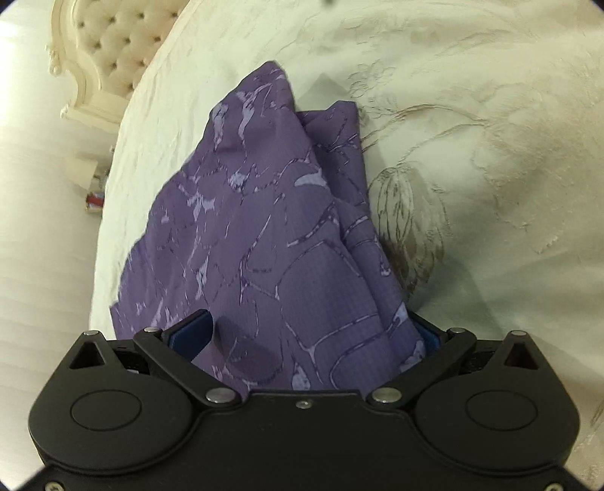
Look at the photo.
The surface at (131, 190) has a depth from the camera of 61 cm.
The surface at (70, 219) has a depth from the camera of 131 cm.
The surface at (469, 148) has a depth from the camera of 10 cm.
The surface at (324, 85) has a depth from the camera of 17 cm.
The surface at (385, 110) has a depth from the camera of 13 cm.
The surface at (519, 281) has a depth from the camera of 9 cm.
